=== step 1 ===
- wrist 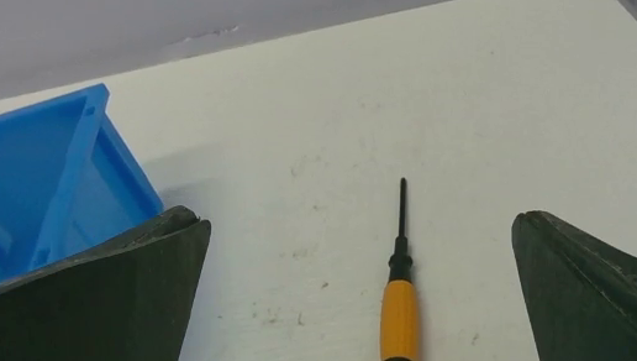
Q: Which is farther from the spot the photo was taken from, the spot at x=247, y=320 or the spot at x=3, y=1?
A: spot at x=3, y=1
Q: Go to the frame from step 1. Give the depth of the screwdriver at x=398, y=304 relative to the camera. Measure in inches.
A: 12.2
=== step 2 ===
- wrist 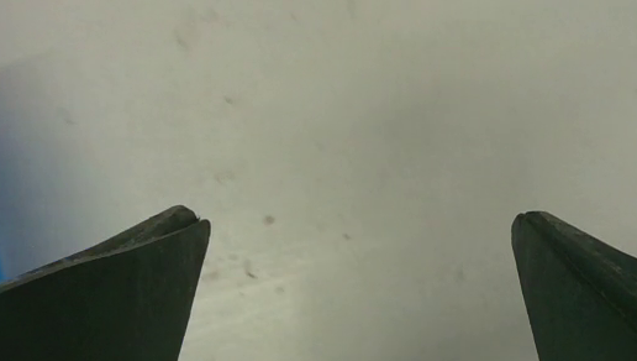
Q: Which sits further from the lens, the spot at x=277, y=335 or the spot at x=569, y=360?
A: spot at x=277, y=335
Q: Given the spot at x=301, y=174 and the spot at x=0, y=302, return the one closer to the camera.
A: spot at x=0, y=302
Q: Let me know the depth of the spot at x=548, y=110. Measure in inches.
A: 11.7
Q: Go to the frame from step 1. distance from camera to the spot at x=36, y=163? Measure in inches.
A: 16.6
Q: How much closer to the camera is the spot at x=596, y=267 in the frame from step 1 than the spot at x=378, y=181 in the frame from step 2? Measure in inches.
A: 7.9
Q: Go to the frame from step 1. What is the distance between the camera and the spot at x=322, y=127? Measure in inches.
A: 18.4
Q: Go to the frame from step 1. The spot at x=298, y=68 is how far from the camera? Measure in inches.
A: 21.8
